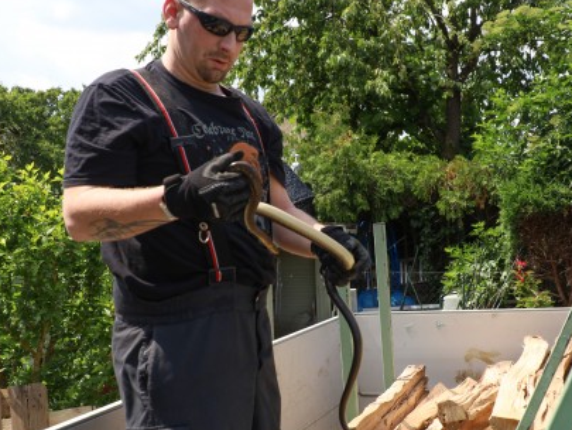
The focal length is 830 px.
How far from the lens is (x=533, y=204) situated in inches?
307

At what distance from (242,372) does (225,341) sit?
95 millimetres

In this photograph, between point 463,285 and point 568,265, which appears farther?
point 463,285

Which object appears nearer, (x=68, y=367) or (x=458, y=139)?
(x=68, y=367)

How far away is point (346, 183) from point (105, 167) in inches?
434

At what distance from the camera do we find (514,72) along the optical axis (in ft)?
47.6

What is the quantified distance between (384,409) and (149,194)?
1.88 metres

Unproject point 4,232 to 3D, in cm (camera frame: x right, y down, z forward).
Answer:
(-143, 9, 431)

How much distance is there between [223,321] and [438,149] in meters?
14.0

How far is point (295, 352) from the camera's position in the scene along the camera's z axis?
366cm

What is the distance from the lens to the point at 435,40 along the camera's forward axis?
15160 mm

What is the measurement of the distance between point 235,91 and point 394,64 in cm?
1278

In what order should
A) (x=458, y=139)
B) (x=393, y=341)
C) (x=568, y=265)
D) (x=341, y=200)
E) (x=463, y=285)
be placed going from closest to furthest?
(x=393, y=341) → (x=568, y=265) → (x=463, y=285) → (x=341, y=200) → (x=458, y=139)

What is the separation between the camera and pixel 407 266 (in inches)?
542

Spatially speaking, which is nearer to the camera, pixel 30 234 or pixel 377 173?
pixel 30 234

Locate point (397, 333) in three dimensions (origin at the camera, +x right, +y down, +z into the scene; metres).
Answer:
(0.57, 0.61, 4.21)

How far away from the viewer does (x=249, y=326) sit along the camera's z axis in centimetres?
219

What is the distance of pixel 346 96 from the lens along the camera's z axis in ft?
50.5

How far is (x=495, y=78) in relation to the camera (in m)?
14.5

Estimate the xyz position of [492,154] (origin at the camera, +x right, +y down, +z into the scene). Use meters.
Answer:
(2.19, -0.64, 8.72)

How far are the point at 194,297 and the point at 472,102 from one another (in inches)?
556

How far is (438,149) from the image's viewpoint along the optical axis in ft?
51.4

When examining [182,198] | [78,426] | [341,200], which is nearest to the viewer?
[182,198]
